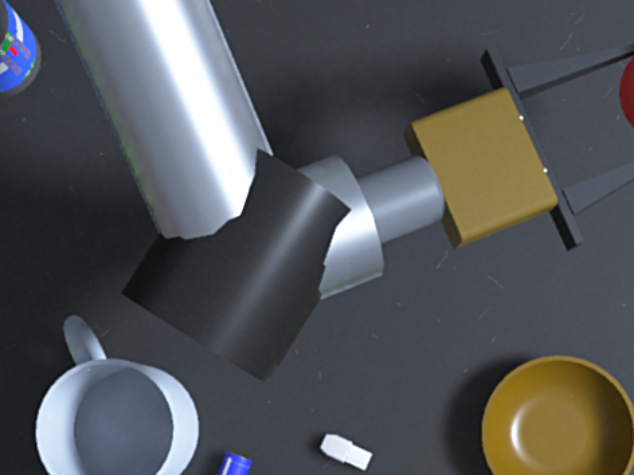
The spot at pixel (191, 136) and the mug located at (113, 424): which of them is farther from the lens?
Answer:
The mug located at (113, 424).
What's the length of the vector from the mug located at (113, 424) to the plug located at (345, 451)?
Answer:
16.0 centimetres.
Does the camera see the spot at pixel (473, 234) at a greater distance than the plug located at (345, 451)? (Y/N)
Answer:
N.
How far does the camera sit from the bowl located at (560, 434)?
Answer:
91.7 centimetres.
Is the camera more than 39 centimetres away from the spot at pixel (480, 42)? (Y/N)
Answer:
Y.
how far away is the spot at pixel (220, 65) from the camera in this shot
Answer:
71.8 centimetres.
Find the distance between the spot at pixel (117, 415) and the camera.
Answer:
93.0 centimetres.
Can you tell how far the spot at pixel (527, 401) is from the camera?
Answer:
92.0 centimetres.
